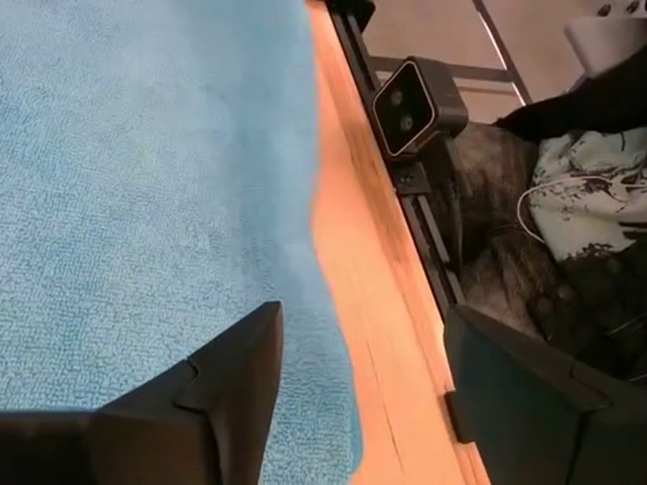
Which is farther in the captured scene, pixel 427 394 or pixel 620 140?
pixel 620 140

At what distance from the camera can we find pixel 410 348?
23.8cm

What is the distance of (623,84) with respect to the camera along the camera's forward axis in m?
0.63

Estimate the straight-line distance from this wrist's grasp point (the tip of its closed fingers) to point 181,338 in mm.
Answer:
117

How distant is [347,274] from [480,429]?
15.7 cm

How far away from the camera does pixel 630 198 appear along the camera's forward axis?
575mm

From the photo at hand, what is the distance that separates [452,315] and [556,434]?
0.04 m

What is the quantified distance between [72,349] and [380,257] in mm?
160

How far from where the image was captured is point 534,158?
693 millimetres

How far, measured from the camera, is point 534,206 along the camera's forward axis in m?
0.64

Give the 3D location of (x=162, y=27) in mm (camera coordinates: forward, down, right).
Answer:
(261, -128, -96)

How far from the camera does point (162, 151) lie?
0.23m

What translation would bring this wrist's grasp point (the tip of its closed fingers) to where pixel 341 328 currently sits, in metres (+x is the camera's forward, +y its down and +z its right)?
(0.118, 0.025, -0.002)

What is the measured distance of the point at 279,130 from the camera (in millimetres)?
263

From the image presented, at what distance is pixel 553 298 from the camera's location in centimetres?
57.7

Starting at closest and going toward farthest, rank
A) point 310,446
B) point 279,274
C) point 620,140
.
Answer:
point 310,446 → point 279,274 → point 620,140

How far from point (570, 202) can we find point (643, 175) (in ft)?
0.31

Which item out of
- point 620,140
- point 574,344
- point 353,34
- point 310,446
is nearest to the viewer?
point 310,446

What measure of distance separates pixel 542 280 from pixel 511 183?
0.15 meters

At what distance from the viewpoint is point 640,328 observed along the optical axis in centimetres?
53.0

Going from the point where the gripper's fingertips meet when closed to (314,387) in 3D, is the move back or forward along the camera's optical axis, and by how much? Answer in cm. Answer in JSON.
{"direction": "forward", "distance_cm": 10.0}

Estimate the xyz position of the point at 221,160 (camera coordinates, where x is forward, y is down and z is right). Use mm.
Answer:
(240, -45, -56)

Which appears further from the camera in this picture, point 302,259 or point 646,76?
point 646,76

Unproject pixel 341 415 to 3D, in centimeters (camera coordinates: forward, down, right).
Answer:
(20.9, 8.4, 0.9)

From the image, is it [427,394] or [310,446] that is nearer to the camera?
[310,446]

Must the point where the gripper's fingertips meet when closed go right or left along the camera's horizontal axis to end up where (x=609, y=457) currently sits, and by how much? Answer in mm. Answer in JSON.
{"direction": "right", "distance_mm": 24}

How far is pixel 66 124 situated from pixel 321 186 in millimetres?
135
